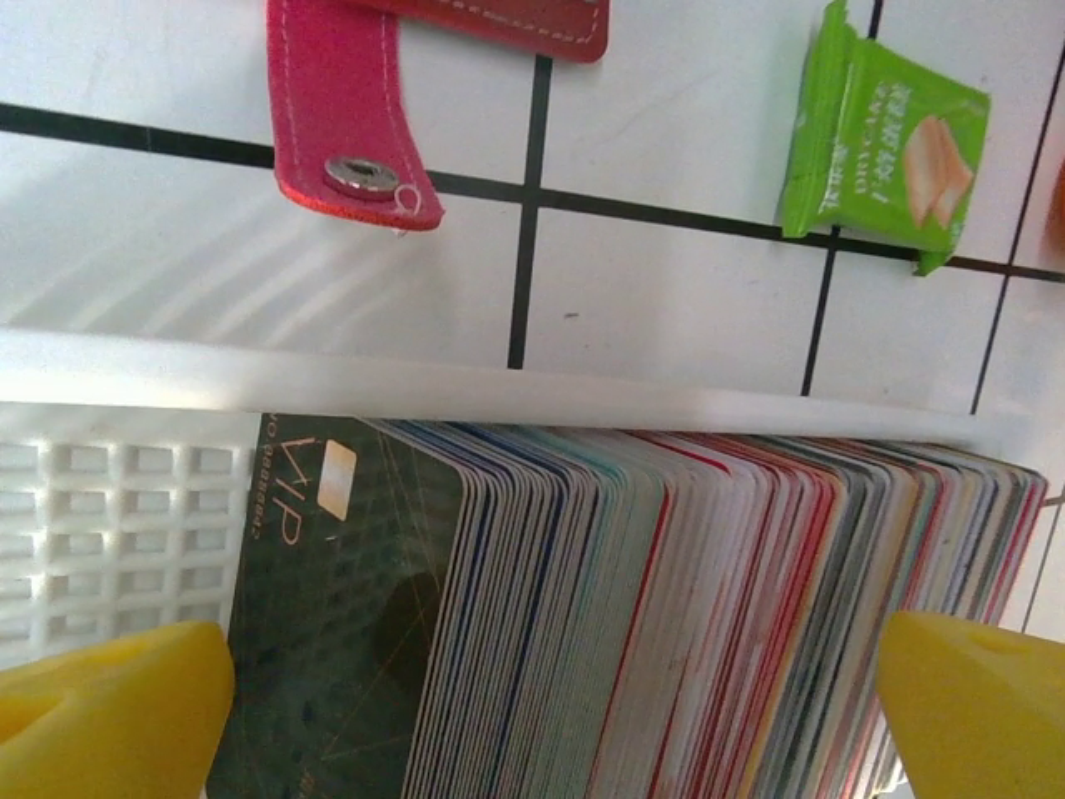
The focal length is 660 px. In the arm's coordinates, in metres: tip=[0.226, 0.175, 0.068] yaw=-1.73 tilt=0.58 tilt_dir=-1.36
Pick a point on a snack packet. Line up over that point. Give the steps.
Snack packet: pixel (889, 133)
Where the gripper would land: (546, 649)
Gap right in the picture ≈ 0.127 m
Gap up in the picture ≈ 0.079 m
Picture right, in the arm's axes = (cos(yaw), sin(yaw)) = (cos(-1.73), sin(-1.73)) = (-0.159, -0.987)
Picture up, in the arm's axes = (-sin(yaw), cos(yaw)) = (0.987, -0.159)
Move = gap right · picture right + gap up · picture up = 0.127 · (-0.159, -0.987) + 0.079 · (0.987, -0.159) = (0.058, -0.138) m
New position = tip + move = (0.226, 0.175) + (0.058, -0.138) = (0.284, 0.037) m
Length of the move = √(0.058² + (-0.138)²) = 0.150 m
Already lined up (within 0.02 m)? 0.150 ≥ 0.02, so no
